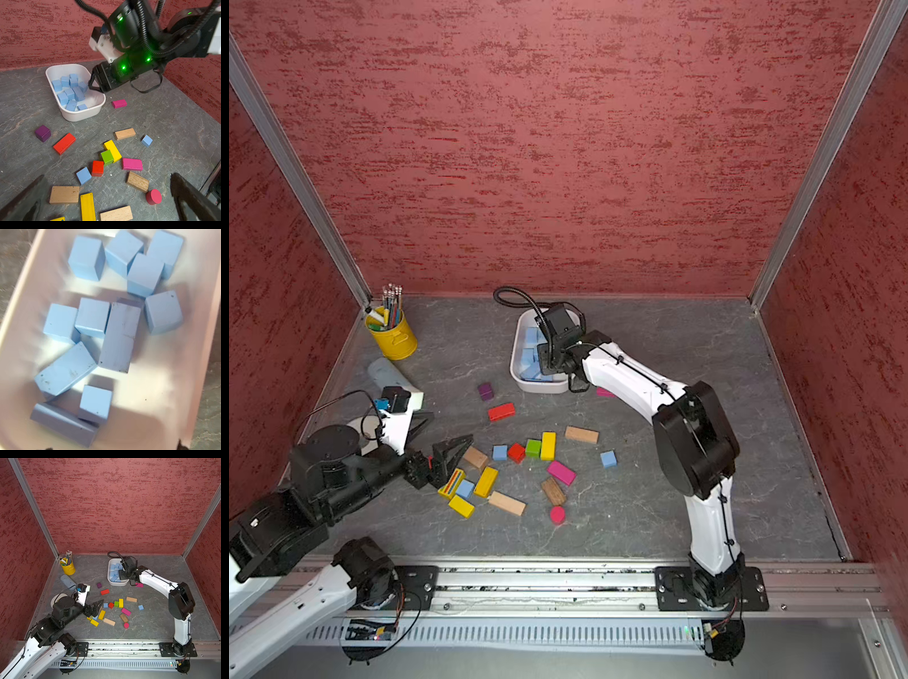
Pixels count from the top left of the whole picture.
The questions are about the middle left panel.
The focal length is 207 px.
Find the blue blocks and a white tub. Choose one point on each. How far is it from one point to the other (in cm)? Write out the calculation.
Blue blocks: at (93, 316), depth ≈ 20.1 cm
White tub: at (198, 355), depth ≈ 15.9 cm
Gap across the image ≈ 9.1 cm
Depth gap = 20.1 − 15.9 = 4.2 cm
Total distance = √(gap across the image² + depth gap²) = √(9.1² + 4.2²) = 10.0 cm
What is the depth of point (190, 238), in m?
0.210
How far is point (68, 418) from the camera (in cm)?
18.6
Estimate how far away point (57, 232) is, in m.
0.201
